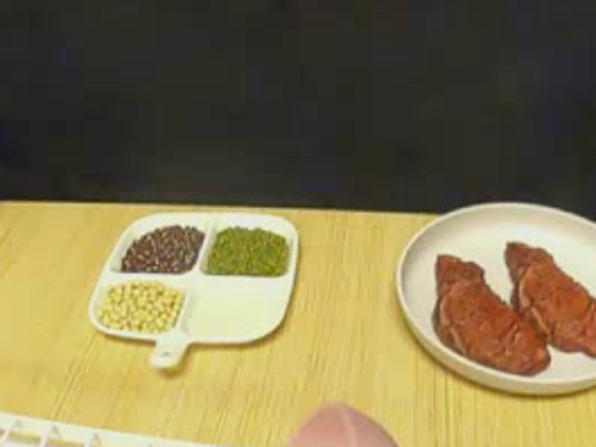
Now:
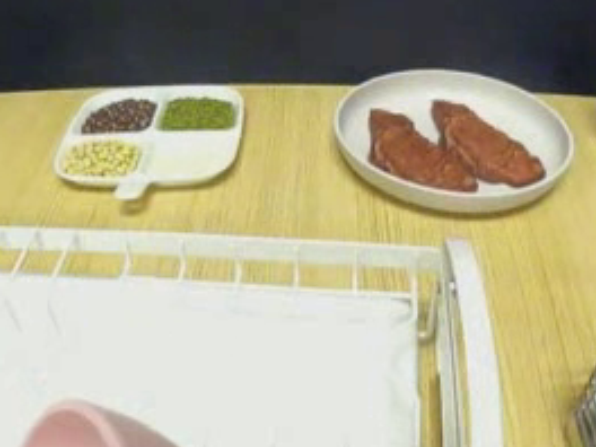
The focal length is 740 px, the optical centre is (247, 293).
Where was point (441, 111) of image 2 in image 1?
[516, 258]
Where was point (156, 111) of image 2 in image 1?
[203, 245]
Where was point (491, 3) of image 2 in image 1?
[578, 115]
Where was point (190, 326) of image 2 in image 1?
out of view
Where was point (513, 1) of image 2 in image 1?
out of view
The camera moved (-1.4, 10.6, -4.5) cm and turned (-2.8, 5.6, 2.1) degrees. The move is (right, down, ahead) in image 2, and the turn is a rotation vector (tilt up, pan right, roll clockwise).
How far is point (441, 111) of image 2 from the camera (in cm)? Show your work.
Match in image 1: (516, 258)
Lens distortion: too large to triangulate
Estimated depth ≈ 58.8 cm
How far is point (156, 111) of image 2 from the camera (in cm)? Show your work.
Match in image 1: (203, 245)
Lens distortion: too large to triangulate
Estimated depth ≈ 62.2 cm
